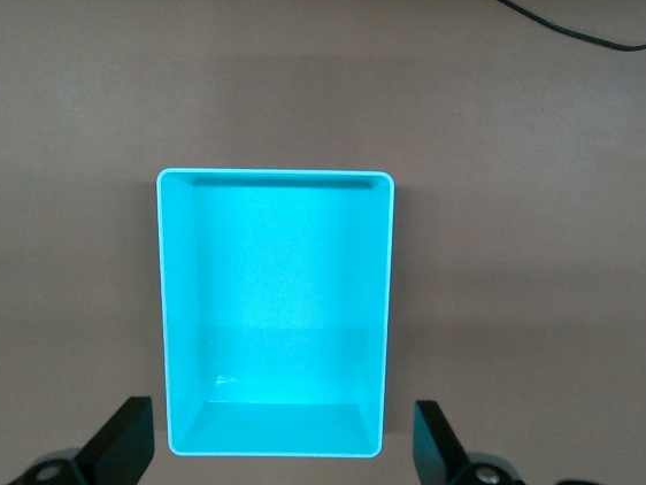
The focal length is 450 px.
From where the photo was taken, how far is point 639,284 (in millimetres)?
580

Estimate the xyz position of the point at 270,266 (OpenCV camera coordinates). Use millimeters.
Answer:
(-66, 30, 562)

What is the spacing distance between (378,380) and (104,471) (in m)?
0.425

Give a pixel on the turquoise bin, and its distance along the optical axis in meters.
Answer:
(274, 314), 0.571 meters

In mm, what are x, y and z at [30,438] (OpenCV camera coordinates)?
(-399, 267, 591)

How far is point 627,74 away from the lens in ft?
1.778

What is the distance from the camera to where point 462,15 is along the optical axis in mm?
528

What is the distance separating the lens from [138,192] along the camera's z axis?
54.9 centimetres

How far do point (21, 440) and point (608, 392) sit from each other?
80.1 centimetres

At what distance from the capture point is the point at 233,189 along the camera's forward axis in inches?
21.50

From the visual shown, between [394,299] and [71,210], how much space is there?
0.423m

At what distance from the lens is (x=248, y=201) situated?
0.550 meters

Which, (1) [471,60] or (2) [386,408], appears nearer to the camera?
(1) [471,60]

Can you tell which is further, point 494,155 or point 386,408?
point 386,408

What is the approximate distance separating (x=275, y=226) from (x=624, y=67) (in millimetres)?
467

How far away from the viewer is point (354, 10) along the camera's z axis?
0.525 m

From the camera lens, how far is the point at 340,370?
0.583 metres

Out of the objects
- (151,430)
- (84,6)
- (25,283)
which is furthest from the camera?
(25,283)
